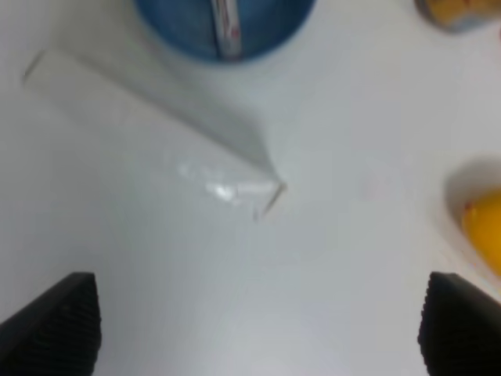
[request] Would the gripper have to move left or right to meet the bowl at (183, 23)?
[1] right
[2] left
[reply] [2] left
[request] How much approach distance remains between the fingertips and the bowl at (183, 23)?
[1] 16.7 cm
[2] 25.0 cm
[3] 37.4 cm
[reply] [2] 25.0 cm
